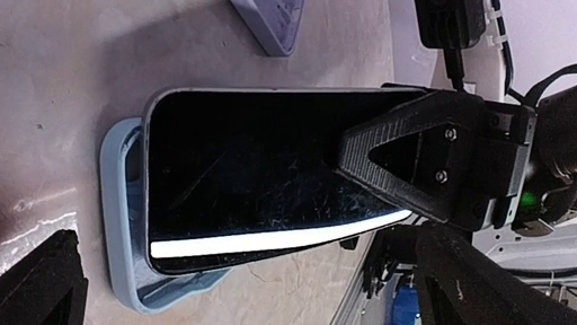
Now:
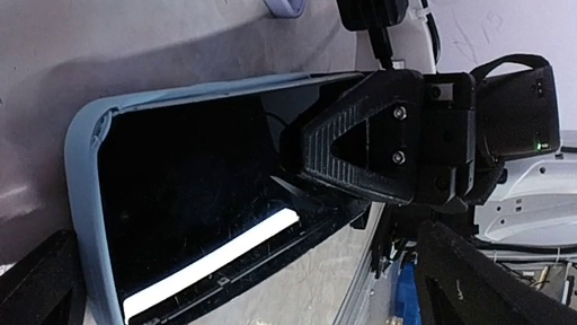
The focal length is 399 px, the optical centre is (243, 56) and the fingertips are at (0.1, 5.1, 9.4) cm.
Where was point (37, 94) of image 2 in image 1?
[71, 122]
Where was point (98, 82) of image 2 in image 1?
[117, 114]
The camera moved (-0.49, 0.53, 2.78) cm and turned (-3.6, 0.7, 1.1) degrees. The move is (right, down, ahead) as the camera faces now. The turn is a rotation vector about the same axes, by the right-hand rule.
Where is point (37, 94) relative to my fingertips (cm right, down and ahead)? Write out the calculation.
Match in image 1: (71, 122)
Lens distortion: too large to triangulate
Depth ~ 9.2 cm
Right of the camera ~ -5.2 cm
Down from the camera ~ 1.0 cm
Offset = (right, down, depth) - fingertips = (-5.2, 1.0, 9.2) - (0.1, 5.1, 9.4) = (-5.3, -4.1, -0.2) cm
Between the fingers? no
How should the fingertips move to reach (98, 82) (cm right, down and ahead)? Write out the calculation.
Match in image 1: (117, 114)
Lens distortion: small
Without the rotation = (117, 114) rotated by (3.6, -0.7, -1.1) degrees = (113, 91)
Shift in x = 113 - 98 = 15 px
Pixels from centre = 113 - 243 = -130 px
Depth = (focal length * move right - pixels from centre * move ahead) / shift = (399 * (-0.49) - (-130) * 2.78) / 15 = (-195.51 - (-361.4)) / 15 = 165.89 / 15 = 11.1 cm
Right of the camera ~ -4.2 cm
Down from the camera ~ 0.8 cm
Offset = (right, down, depth) - fingertips = (-4.2, 0.8, 11.1) - (0.1, 5.1, 9.4) = (-4.3, -4.3, 1.7) cm
Between the fingers? no
